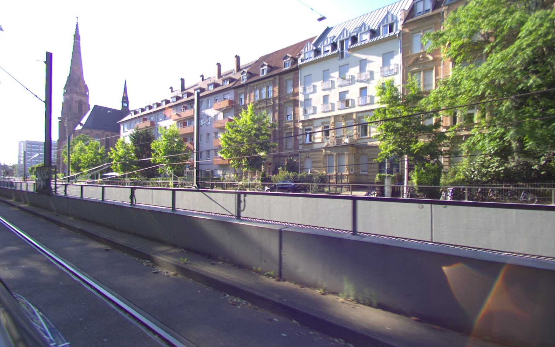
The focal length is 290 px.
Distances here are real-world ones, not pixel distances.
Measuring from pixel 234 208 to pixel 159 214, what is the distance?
862cm

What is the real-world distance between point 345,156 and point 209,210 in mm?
17656

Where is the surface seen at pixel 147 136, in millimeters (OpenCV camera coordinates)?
(-24430, -6761, 54347)

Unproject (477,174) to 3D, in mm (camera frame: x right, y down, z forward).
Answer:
(14234, 93, 21042)

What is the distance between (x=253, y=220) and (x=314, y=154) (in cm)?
2129

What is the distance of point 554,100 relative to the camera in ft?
51.4

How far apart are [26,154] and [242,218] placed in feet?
220

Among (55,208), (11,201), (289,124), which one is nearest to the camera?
(55,208)

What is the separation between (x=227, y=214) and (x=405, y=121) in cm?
1191

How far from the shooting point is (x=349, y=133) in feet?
107

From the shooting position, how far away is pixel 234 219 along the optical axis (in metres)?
16.5

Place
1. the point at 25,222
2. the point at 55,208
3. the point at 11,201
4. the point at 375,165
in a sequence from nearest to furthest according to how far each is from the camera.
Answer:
the point at 25,222 < the point at 55,208 < the point at 11,201 < the point at 375,165

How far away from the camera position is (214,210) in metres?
17.6

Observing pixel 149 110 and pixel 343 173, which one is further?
pixel 149 110

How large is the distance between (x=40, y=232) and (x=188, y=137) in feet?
155

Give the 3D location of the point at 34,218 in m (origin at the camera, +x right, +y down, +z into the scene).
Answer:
(-9.02, 1.63, 10.66)

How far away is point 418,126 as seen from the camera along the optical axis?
59.3ft

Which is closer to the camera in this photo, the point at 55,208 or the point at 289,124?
the point at 55,208

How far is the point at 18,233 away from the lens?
7792 millimetres

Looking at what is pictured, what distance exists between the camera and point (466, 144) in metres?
22.8

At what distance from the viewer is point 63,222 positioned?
8791mm

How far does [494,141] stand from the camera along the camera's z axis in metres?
20.8

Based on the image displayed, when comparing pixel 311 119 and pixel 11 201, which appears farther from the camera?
pixel 311 119
